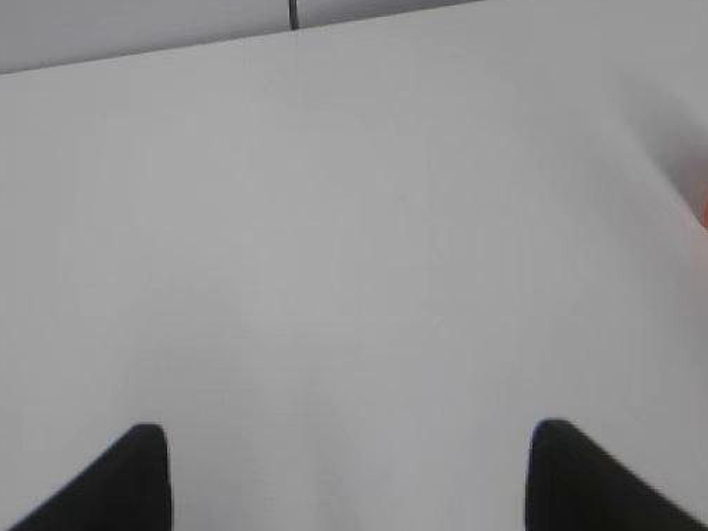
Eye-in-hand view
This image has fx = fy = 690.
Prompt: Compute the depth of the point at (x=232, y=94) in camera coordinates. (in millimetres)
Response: 534 mm

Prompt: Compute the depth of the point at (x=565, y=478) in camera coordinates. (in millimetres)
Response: 102 mm

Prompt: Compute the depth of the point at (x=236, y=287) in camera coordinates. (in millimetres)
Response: 403 mm

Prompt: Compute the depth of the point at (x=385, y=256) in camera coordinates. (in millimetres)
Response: 418 mm

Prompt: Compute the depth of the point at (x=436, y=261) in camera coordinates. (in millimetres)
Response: 413 mm

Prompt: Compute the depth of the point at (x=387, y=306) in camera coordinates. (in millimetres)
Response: 391 mm

